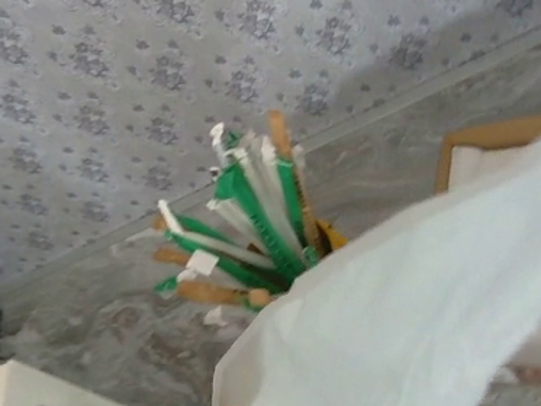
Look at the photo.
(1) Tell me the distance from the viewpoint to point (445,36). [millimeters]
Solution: 639 mm
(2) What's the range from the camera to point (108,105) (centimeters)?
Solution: 65.3 cm
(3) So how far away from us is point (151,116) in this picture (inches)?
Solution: 26.6 in
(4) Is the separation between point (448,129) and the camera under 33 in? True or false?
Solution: True
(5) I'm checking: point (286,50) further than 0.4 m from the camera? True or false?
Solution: True
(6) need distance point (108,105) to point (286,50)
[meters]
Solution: 0.214 m
